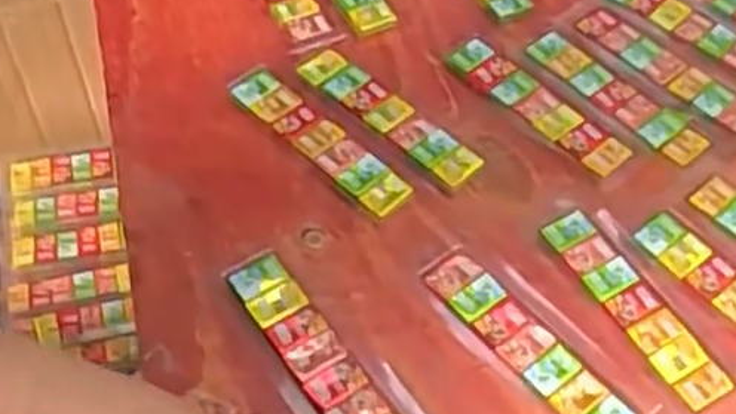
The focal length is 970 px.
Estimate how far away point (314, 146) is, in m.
0.508
